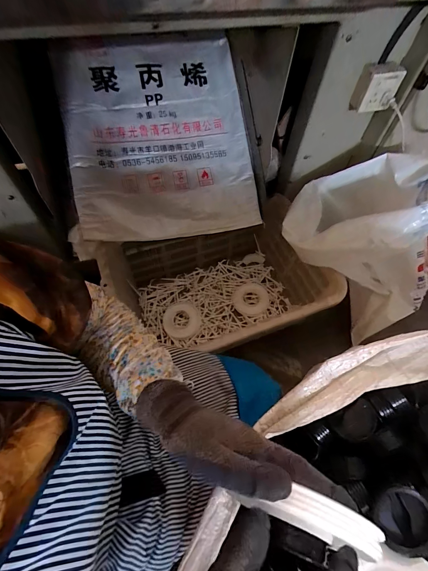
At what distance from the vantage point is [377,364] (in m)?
0.38

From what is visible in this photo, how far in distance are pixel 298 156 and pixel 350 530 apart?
2.795ft

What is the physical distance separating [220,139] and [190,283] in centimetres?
49.8

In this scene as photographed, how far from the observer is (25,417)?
20.3cm

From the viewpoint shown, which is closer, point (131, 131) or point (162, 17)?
point (162, 17)

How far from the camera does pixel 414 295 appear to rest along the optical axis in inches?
31.36

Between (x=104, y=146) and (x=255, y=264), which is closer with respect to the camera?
(x=104, y=146)

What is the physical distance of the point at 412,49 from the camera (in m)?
0.63

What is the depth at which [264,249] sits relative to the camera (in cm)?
106.5

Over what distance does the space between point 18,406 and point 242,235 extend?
90.5 cm

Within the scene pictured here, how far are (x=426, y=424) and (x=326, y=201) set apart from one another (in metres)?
0.62

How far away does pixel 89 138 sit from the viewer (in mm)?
807

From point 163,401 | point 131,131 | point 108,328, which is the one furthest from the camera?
point 131,131

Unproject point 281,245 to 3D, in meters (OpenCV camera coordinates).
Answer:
(0.243, -0.144, 1.013)

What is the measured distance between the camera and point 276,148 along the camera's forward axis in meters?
0.88

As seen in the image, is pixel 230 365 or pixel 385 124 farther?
pixel 385 124

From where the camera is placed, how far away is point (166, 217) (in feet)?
2.85

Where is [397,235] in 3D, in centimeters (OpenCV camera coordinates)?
(41.6, -11.3, 64.0)

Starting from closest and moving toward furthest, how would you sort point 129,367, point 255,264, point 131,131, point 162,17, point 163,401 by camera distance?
point 163,401
point 129,367
point 162,17
point 131,131
point 255,264

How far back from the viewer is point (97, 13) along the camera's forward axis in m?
0.45

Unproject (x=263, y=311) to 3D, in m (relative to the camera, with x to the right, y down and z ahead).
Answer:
(0.175, 0.092, 1.001)

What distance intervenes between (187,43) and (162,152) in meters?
0.30

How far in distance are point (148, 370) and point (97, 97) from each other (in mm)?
829
